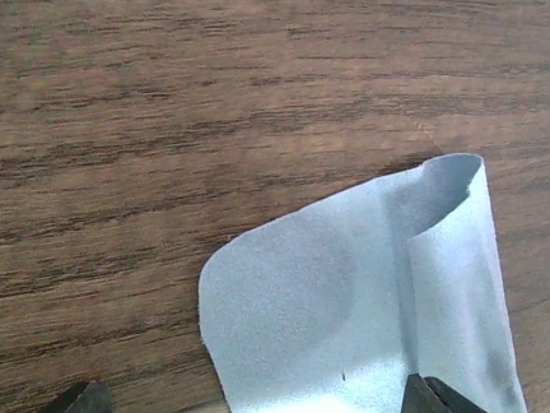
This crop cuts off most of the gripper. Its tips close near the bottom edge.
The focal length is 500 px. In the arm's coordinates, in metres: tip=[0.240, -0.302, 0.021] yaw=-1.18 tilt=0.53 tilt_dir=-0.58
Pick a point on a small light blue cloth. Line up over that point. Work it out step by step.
Small light blue cloth: pixel (367, 288)
Going straight down, the gripper lands at: (227, 376)
Gap right in the image ≈ 0.037 m
Gap up in the image ≈ 0.015 m
Image right, in the arm's axes = (cos(yaw), sin(yaw)) = (cos(-1.18), sin(-1.18)) = (0.381, -0.925)
Image up, in the arm's axes = (-sin(yaw), cos(yaw)) = (0.925, 0.381)
Move = gap right × image right + gap up × image up = 0.037 × (0.381, -0.925) + 0.015 × (0.925, 0.381) = (0.028, -0.029) m
Target = tip + move = (0.240, -0.302) + (0.028, -0.029) = (0.268, -0.331) m
Distance to move = √(0.028² + (-0.029)²) = 0.040 m
Lined up before moving (within 0.02 m)? 0.040 ≥ 0.02, so no
